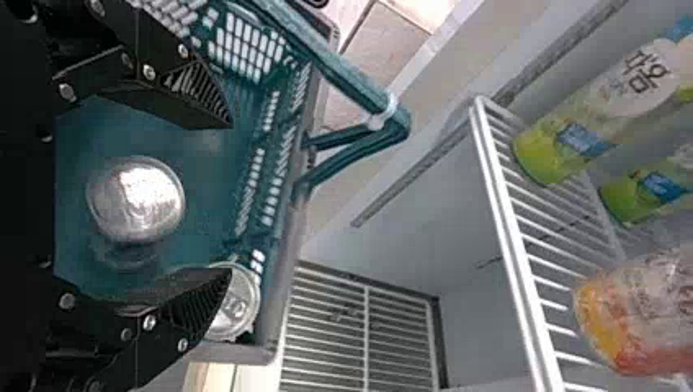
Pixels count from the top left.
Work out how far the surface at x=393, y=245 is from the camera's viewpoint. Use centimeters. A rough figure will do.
63 cm, roughly.
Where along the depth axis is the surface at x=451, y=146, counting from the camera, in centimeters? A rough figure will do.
42 cm or so.
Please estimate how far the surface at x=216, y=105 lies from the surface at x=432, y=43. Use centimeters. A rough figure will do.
Just about 24 cm.
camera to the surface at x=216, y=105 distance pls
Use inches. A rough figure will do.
7 in or so.
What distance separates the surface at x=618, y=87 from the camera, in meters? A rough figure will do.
It's 0.25 m away.
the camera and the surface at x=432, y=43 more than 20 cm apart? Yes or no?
yes
